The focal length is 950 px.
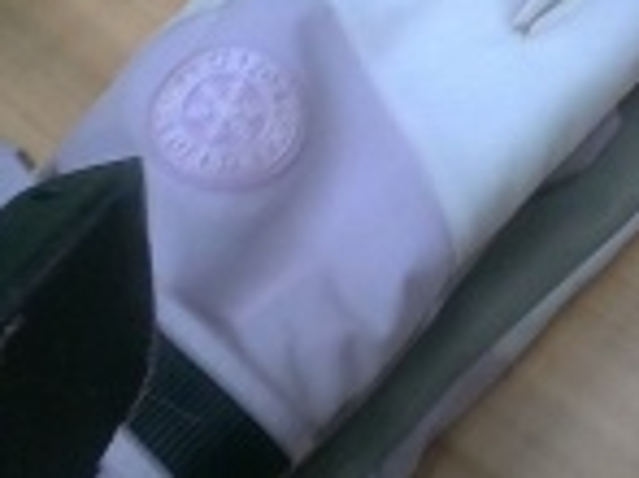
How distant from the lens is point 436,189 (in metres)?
0.17

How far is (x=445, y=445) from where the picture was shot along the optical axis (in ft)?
0.69

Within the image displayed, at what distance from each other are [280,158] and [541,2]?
6.4 centimetres

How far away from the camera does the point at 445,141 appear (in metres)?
0.18

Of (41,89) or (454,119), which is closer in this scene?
(454,119)

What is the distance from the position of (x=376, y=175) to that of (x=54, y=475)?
10.9 centimetres

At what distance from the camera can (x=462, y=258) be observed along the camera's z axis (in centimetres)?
17.6

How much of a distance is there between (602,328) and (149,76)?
11.7cm

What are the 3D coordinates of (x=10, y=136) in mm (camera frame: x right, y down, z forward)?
(-92, -31, 293)

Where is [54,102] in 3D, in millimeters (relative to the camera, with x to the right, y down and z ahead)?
(-81, -43, 299)

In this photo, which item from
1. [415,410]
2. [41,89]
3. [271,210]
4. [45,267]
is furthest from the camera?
[41,89]

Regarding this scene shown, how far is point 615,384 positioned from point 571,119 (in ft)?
0.22

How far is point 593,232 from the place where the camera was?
20.9cm

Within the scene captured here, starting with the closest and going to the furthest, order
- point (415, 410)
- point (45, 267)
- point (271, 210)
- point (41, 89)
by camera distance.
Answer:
point (45, 267) → point (271, 210) → point (415, 410) → point (41, 89)

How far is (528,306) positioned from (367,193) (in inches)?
2.09

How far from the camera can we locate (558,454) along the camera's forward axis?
0.673ft

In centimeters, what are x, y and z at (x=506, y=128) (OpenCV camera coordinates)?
(3.6, -2.1, 17.7)

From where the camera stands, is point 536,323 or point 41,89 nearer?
point 536,323

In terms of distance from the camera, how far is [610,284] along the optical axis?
8.85 inches

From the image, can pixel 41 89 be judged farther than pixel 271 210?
Yes

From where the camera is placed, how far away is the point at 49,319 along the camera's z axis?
7.4 centimetres

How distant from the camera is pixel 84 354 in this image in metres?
0.08

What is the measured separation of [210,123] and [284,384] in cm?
5.1
